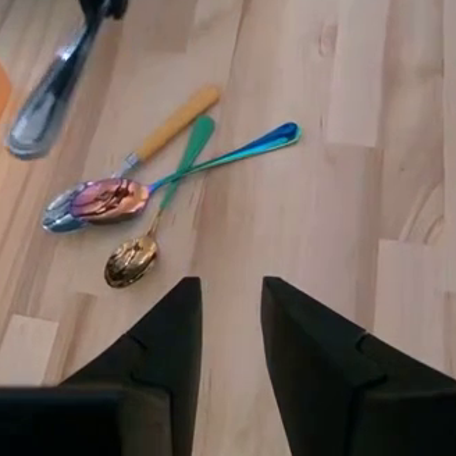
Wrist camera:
Prompt: In a horizontally flipped copy of this image, which side of the pale wooden handle would the gold spoon at x=129, y=262 be on, left or right?
Response: Right.

Prompt: If the camera photo were rotated 180 degrees, which side of the gold spoon at x=129, y=262 would the pale wooden handle appear on: right or left?
Response: Left.

Prompt: Would taping a card over the left half of the image leave the iridescent spoon at x=111, y=199 mostly uncovered?
Response: No.

Prompt: If the gripper swept sideways toward the iridescent spoon at x=111, y=199, which of its sides, right or left, would the gripper reach last, as seen from the camera?
Response: Left.

